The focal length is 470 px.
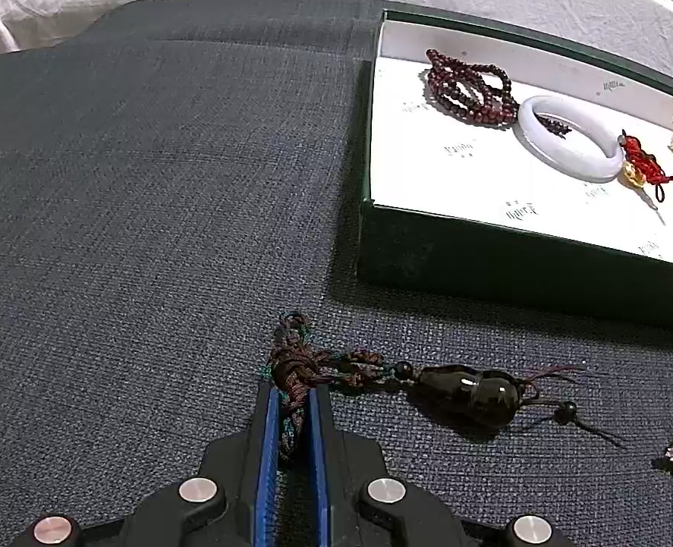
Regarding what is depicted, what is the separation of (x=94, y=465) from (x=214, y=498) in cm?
6.2

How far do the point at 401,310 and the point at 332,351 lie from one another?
0.097ft

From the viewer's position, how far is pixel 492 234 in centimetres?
13.6

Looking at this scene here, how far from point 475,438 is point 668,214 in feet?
0.621

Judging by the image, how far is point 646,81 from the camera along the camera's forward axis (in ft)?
0.899

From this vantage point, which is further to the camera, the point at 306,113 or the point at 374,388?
the point at 306,113

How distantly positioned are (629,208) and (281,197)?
0.179 metres

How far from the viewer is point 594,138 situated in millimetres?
251

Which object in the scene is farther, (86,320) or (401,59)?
(401,59)

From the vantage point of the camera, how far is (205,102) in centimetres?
24.0

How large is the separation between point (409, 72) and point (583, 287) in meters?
0.193

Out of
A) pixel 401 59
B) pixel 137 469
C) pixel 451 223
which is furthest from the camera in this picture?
pixel 401 59

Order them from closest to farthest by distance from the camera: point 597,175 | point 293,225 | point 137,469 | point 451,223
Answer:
1. point 137,469
2. point 451,223
3. point 293,225
4. point 597,175

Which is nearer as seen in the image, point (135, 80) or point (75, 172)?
point (75, 172)

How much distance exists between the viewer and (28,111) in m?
0.236

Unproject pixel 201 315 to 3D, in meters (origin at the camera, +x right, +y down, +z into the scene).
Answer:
(-0.044, 0.014, 0.149)

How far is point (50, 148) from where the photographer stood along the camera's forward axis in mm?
207

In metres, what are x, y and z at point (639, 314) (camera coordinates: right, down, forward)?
(0.119, 0.015, 0.155)

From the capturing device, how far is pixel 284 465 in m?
0.119

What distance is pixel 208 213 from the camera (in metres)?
0.180

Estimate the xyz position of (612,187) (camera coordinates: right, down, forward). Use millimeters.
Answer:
(152, -48, 222)

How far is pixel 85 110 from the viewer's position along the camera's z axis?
23.4 cm

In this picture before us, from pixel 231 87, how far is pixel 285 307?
0.529 feet
